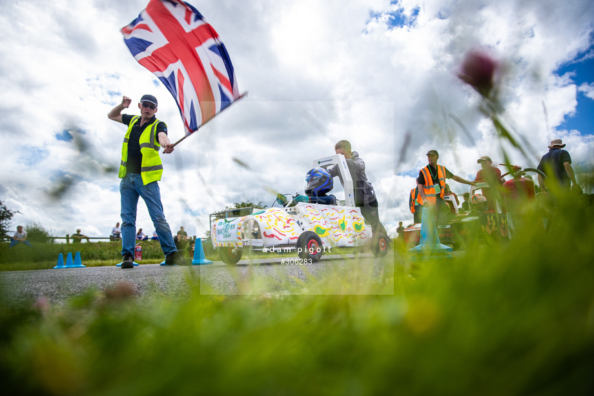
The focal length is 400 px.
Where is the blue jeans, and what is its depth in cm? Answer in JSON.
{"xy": [154, 211], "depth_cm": 411.0}
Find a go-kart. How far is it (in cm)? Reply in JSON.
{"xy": [301, 226], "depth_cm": 451.9}
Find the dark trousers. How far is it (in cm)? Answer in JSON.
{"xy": [372, 216], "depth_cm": 511.0}
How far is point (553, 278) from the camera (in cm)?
118.1
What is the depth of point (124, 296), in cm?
129.9
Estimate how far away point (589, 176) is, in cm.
148.7
